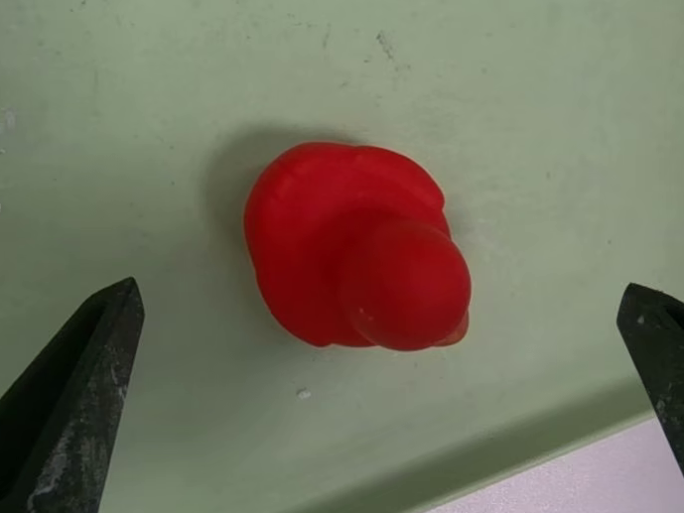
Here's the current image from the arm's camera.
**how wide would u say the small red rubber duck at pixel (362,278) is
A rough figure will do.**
4 cm

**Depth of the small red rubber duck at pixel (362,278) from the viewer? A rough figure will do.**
12 cm

